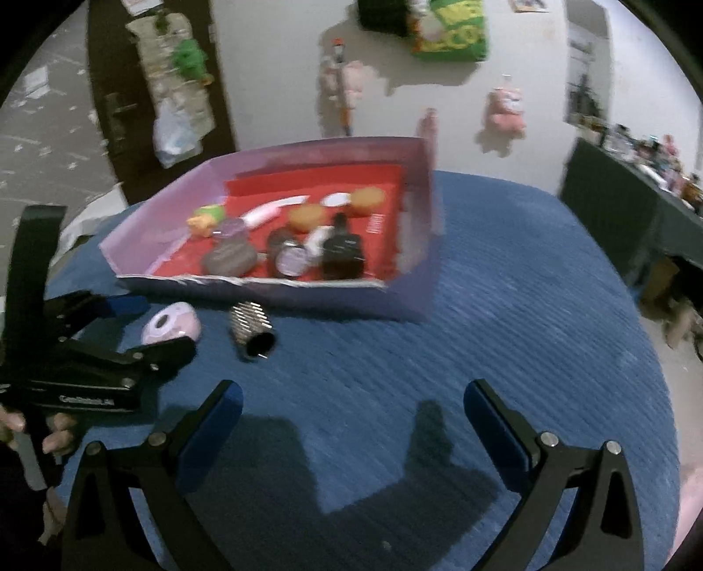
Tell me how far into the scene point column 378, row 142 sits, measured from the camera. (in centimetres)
About 27.8 cm.

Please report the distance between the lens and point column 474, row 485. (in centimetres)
About 9.8 cm.

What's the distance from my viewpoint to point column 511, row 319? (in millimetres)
About 163 mm.

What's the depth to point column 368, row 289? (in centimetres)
About 14.4 cm.

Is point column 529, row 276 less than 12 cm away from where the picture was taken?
No.

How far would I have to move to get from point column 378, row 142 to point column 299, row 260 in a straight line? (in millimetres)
About 190 mm.

